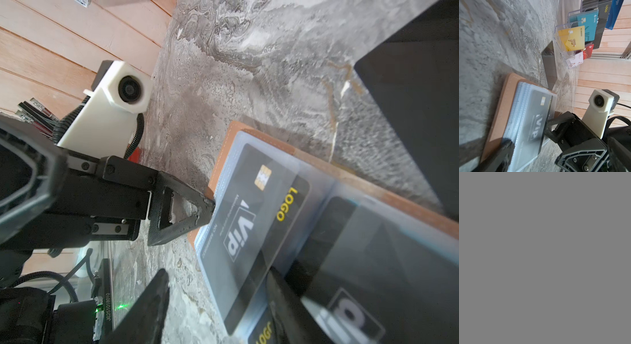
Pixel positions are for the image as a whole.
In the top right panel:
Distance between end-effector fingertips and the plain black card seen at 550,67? approximately 13.3 centimeters
